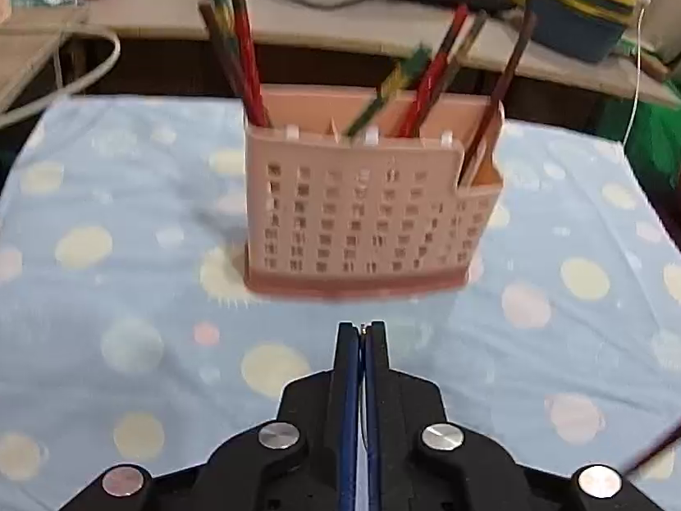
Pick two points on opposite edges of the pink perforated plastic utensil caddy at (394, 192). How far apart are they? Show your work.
Actual span: about 17.6 cm
Edges: (247, 192), (499, 192)
Span in the image = 499 - 247 = 252 px
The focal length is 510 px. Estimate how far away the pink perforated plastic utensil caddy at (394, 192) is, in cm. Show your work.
Depth = focal length * actual span / span in the image = 510 * 17.6 / 252 = 35.6 cm
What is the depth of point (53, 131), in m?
0.488
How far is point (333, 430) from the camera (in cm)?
8.2
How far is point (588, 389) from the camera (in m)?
0.353
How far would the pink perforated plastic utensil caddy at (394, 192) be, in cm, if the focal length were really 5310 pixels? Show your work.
Depth = focal length * actual span / span in the image = 5310 * 17.6 / 252 = 370.9 cm
